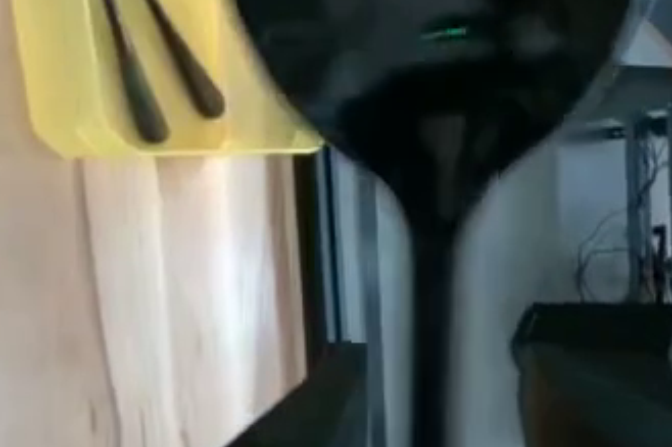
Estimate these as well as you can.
How should I move — left/right, up/down — so the gripper aims at the dark spoon at pixel x=432, y=25? Measure in centimetres. Answer in JSON. Use signs: + is right and up. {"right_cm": -0.5, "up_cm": 5.4}
